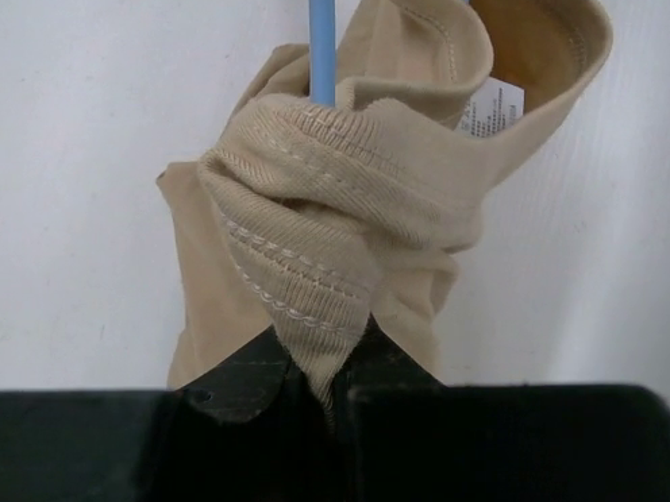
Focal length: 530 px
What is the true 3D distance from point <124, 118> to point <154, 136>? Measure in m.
0.032 m
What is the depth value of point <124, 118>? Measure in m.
0.421 m
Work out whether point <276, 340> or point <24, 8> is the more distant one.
point <24, 8>
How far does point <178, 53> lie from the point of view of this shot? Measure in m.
0.409 m
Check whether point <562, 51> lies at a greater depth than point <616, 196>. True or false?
false
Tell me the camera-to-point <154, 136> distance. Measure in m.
0.414 m
